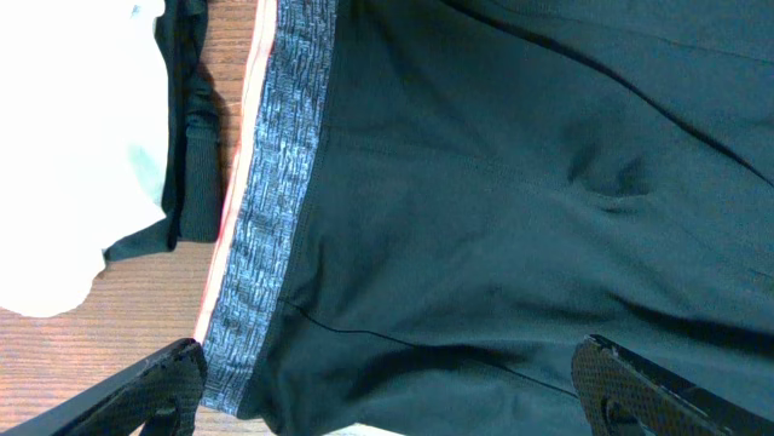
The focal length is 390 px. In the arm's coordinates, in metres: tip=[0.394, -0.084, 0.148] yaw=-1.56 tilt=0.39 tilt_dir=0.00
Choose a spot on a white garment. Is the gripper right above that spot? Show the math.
White garment: at (85, 119)
Going straight down, the gripper lands at: (387, 254)
Offset right in the picture ≈ -0.141 m
Offset up in the picture ≈ 0.073 m
Picture right, in the arm's axes = (cos(yaw), sin(yaw)) = (cos(-1.56), sin(-1.56)) = (0.011, -1.000)
Picture up, in the arm's axes = (-sin(yaw), cos(yaw)) = (1.000, 0.011)
Move = offset right × picture right + offset up × picture up = -0.141 × (0.011, -1.000) + 0.073 × (1.000, 0.011) = (0.071, 0.142) m
Goal = tip + move = (0.394, -0.084) + (0.071, 0.142) = (0.465, 0.058) m
Distance to move = √(0.071² + 0.142²) = 0.159 m
Lined up (within 0.02 m)? 0.159 ≥ 0.02, so no
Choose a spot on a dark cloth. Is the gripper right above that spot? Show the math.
Dark cloth: at (191, 198)
Going straight down, the gripper lands at: (387, 254)
Offset right in the picture ≈ -0.114 m
Offset up in the picture ≈ 0.035 m
Picture right, in the arm's axes = (cos(yaw), sin(yaw)) = (cos(-1.56), sin(-1.56)) = (0.011, -1.000)
Picture up, in the arm's axes = (-sin(yaw), cos(yaw)) = (1.000, 0.011)
Move = offset right × picture right + offset up × picture up = -0.114 × (0.011, -1.000) + 0.035 × (1.000, 0.011) = (0.034, 0.114) m
Goal = tip + move = (0.394, -0.084) + (0.034, 0.114) = (0.428, 0.030) m
Distance to move = √(0.034² + 0.114²) = 0.119 m
Lined up (within 0.02 m)? 0.119 ≥ 0.02, so no
